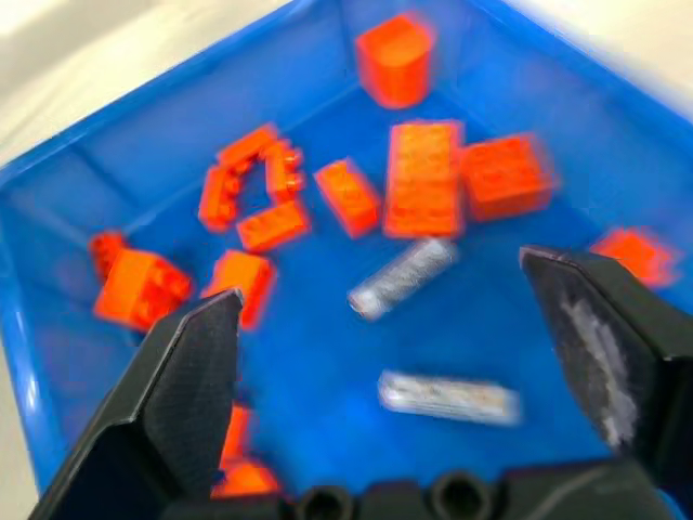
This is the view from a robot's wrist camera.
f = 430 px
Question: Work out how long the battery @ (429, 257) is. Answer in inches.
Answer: About 2 inches, I think.

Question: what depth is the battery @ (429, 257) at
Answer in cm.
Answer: I'd say 20 centimetres.

